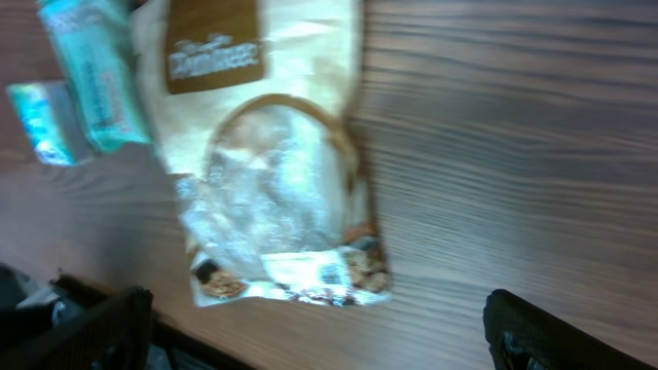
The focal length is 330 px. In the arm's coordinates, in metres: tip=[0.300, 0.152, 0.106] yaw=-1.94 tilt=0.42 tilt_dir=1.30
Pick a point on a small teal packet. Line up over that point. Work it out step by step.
Small teal packet: at (87, 24)
Spot straight below the gripper: (409, 162)
Error right in the picture: about -0.214 m
Error up in the picture: about 0.070 m
Picture right, in the arm's axes = (cos(yaw), sin(yaw)) = (cos(-1.94), sin(-1.94)) = (-0.361, -0.933)
Picture up, in the arm's axes = (-sin(yaw), cos(yaw)) = (0.933, -0.361)
Move = error right * picture right + error up * picture up = -0.214 * (-0.361, -0.933) + 0.070 * (0.933, -0.361) = (0.143, 0.174) m
Target = tip + move = (0.300, 0.152) + (0.143, 0.174) = (0.443, 0.326) m
Distance to move = sqrt(0.143^2 + 0.174^2) = 0.225 m
Already lined up (within 0.02 m)? 0.225 >= 0.02, so no
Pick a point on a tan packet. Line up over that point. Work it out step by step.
Tan packet: at (248, 68)
Spot straight below the gripper: (409, 162)
Error right in the picture: about -0.077 m
Error up in the picture: about 0.050 m
Picture right, in the arm's axes = (cos(yaw), sin(yaw)) = (cos(-1.94), sin(-1.94)) = (-0.361, -0.933)
Picture up, in the arm's axes = (-sin(yaw), cos(yaw)) = (0.933, -0.361)
Move = error right * picture right + error up * picture up = -0.077 * (-0.361, -0.933) + 0.050 * (0.933, -0.361) = (0.074, 0.054) m
Target = tip + move = (0.300, 0.152) + (0.074, 0.054) = (0.374, 0.206) m
Distance to move = sqrt(0.074^2 + 0.054^2) = 0.092 m
Already lined up (within 0.02 m)? 0.092 >= 0.02, so no
